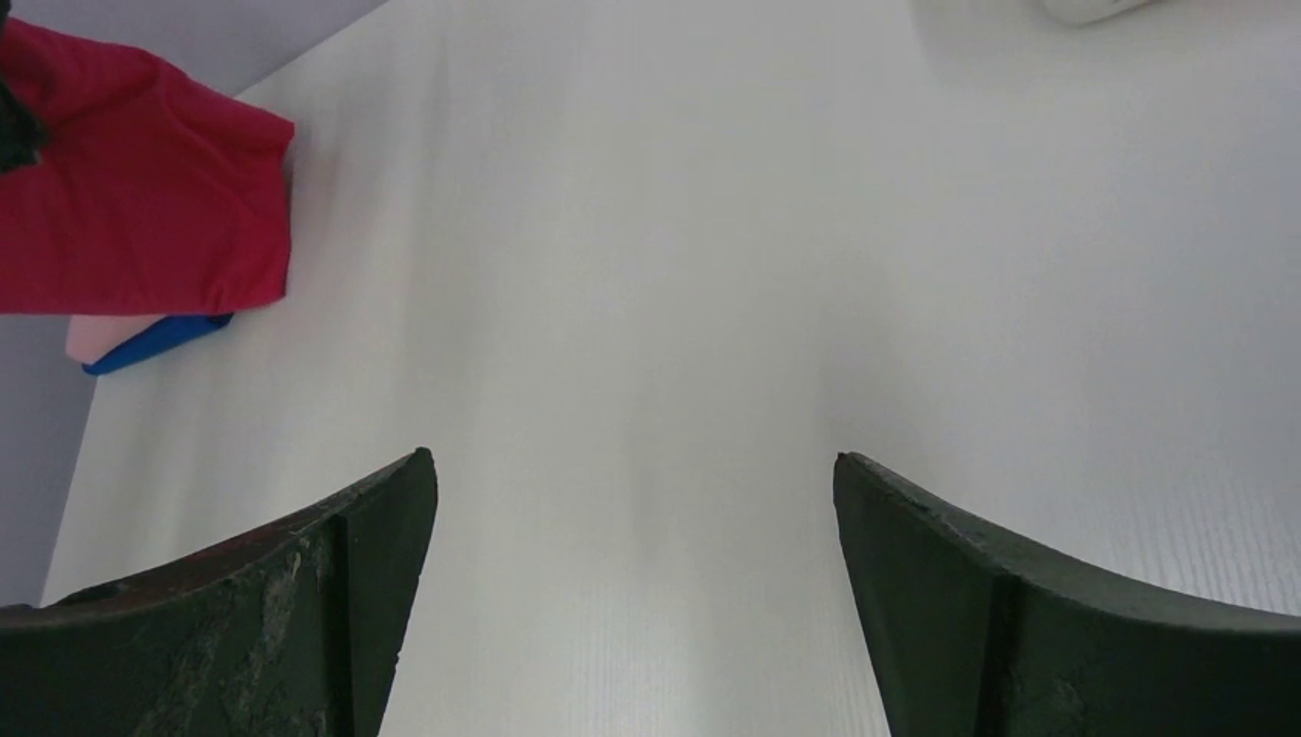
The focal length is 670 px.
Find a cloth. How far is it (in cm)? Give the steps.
Location: (146, 211)
Endpoints: (146, 54), (146, 313)
Size in pixels = 313 - 54 = 259 px
True size: about 19.6 cm
Distance = focal length * true size / size in pixels = 670 * 19.6 / 259 = 50.7 cm
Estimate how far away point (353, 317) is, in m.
0.52
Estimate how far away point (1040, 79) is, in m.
0.31
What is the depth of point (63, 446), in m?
0.73
